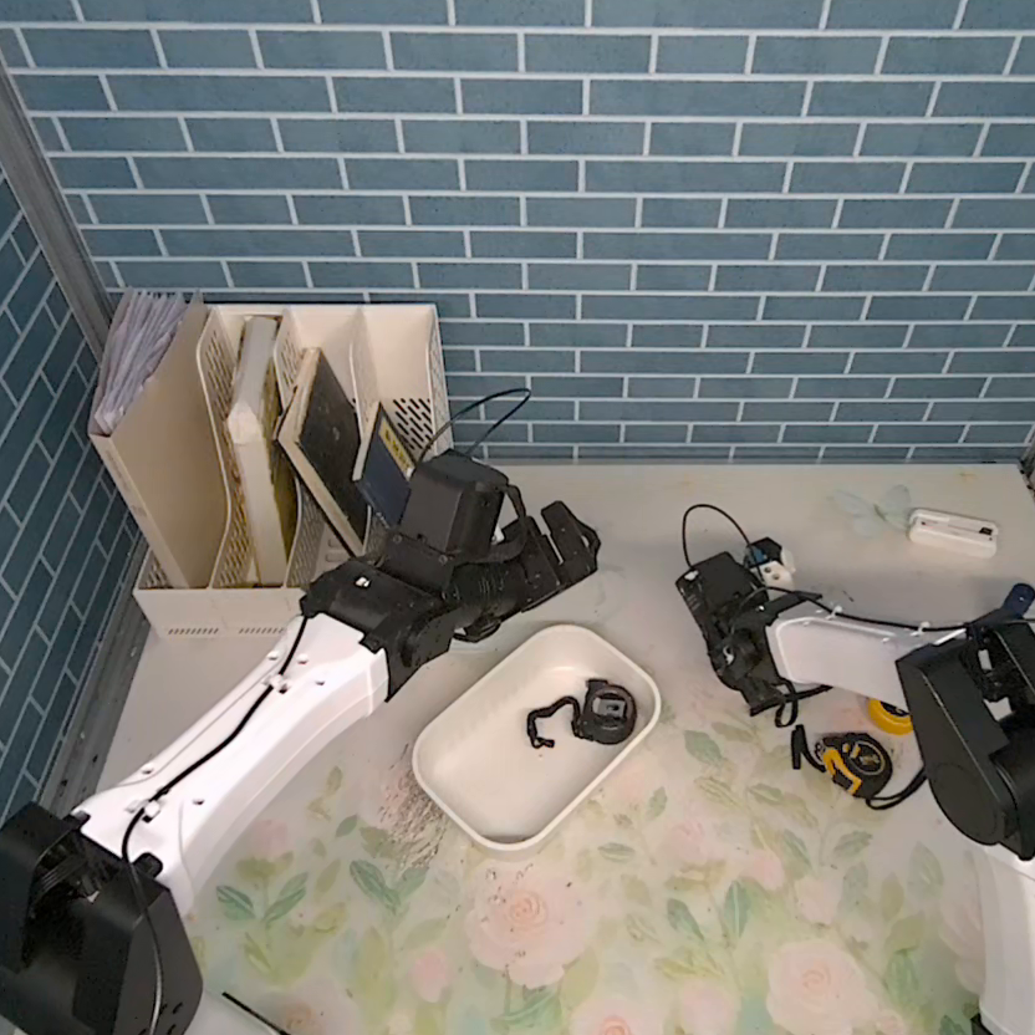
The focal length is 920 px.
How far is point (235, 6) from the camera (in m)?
0.83
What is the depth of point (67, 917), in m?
0.47
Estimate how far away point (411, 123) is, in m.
0.92
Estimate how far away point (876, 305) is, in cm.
108.2
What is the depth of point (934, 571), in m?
1.14
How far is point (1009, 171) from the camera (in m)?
0.96
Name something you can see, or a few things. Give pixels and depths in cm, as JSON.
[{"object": "black yellow tape measure", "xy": [856, 760], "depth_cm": 92.4}, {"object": "round black tape measure", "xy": [607, 712], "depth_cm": 95.7}, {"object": "white storage tray", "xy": [523, 748], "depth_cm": 96.4}, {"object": "white and yellow book", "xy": [259, 429], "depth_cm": 89.9}, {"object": "beige file folder", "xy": [152, 424], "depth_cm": 87.8}, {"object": "black cover book", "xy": [321, 444], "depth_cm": 100.9}]
